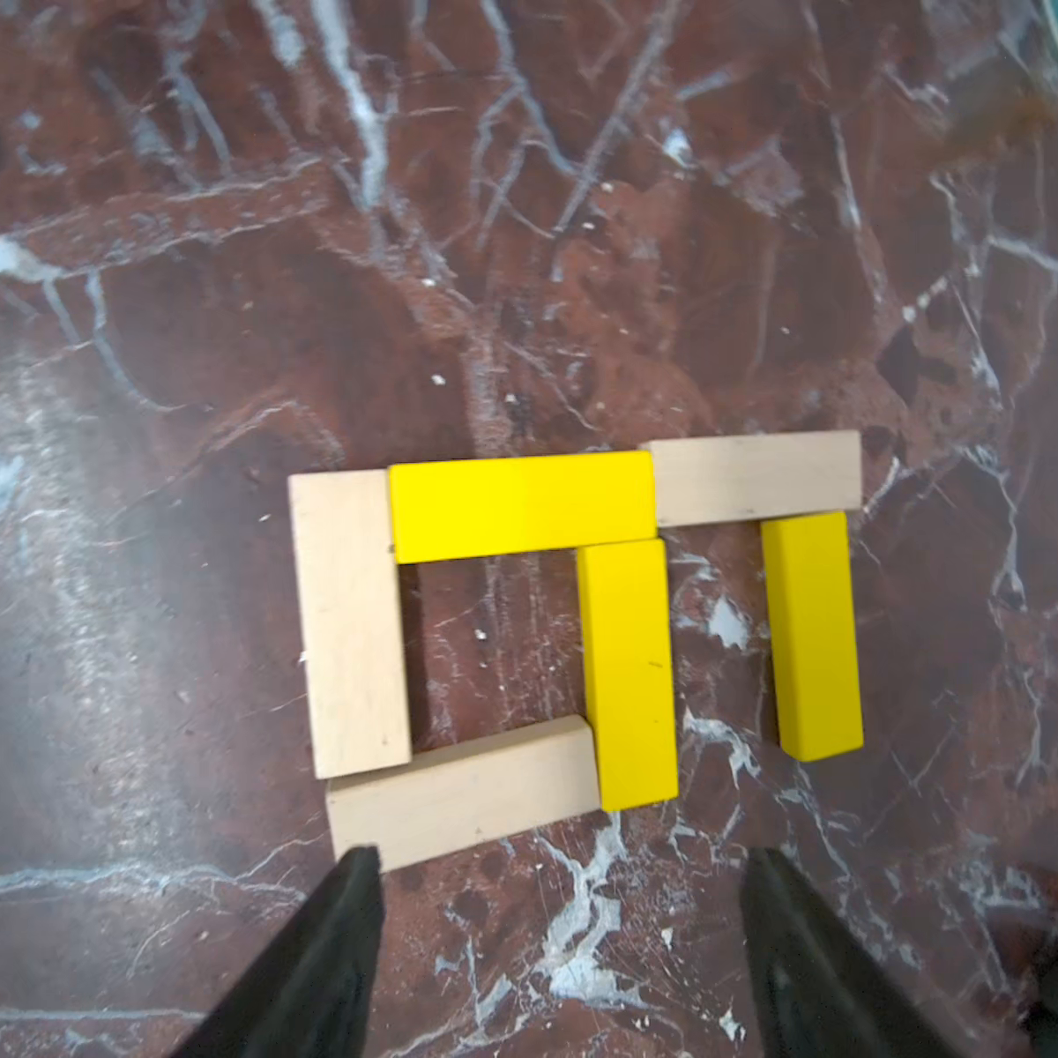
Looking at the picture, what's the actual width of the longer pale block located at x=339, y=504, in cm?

Approx. 3.0 cm.

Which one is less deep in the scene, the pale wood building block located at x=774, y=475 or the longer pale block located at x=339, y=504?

The longer pale block.

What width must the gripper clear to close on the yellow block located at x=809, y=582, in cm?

Approx. 3.3 cm.

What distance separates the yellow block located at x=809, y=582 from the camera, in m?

Approx. 0.233 m.

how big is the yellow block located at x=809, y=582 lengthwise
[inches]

Approx. 3.5 in.

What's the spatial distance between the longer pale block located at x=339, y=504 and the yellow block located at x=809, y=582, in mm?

Approx. 175 mm.

